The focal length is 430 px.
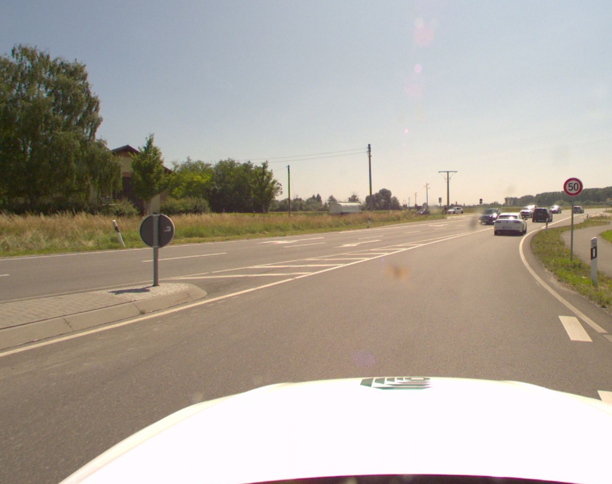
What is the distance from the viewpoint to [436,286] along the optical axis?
853cm

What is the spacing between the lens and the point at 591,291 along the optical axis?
7466 mm

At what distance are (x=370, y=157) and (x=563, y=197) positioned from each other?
4545 cm

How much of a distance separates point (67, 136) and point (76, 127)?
249 centimetres

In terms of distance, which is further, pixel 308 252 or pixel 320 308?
pixel 308 252

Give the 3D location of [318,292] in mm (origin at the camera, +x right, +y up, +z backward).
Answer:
(319, -932, -8255)

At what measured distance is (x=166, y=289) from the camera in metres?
8.06

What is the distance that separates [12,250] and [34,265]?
586cm

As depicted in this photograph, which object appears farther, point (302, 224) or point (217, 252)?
point (302, 224)

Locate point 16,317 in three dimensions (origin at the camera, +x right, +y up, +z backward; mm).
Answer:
(-3486, -897, -6223)

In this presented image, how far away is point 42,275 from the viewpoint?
36.6ft

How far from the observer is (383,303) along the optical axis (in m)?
7.15

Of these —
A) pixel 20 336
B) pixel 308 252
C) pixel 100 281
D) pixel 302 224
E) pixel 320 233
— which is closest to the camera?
pixel 20 336

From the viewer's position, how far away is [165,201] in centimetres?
5578

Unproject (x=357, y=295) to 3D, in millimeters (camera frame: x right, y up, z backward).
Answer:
(1015, -967, -7913)

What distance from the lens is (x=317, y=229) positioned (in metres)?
31.9

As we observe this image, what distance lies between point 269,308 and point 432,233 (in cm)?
2195

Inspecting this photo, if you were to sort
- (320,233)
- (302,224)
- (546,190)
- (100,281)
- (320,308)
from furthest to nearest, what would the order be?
(302,224) > (320,233) > (546,190) > (100,281) > (320,308)

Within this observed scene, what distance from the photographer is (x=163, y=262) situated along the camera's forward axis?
13346 millimetres

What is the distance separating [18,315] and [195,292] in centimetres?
244

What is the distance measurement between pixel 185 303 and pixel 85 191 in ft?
141

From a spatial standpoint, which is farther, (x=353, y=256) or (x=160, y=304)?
(x=353, y=256)

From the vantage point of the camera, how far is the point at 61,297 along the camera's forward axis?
742cm
